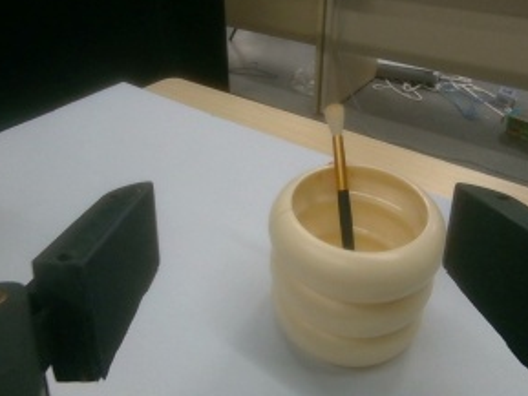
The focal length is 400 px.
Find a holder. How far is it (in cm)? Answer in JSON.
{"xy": [355, 263], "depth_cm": 20.0}
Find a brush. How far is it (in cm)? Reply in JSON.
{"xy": [340, 185], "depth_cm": 26.0}
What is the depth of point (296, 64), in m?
2.326
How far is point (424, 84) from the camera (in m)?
2.147
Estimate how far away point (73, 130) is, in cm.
50.1
